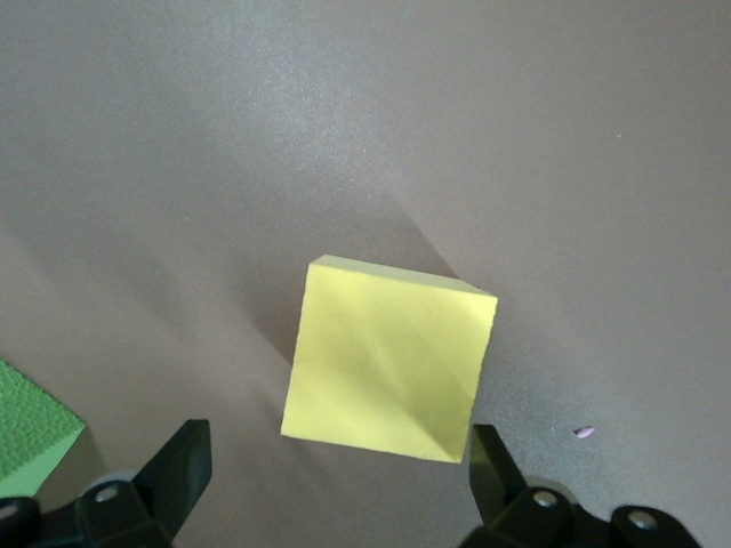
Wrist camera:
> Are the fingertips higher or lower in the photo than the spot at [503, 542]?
higher
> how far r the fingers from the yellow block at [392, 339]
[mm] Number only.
49
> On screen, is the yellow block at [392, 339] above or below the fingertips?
above
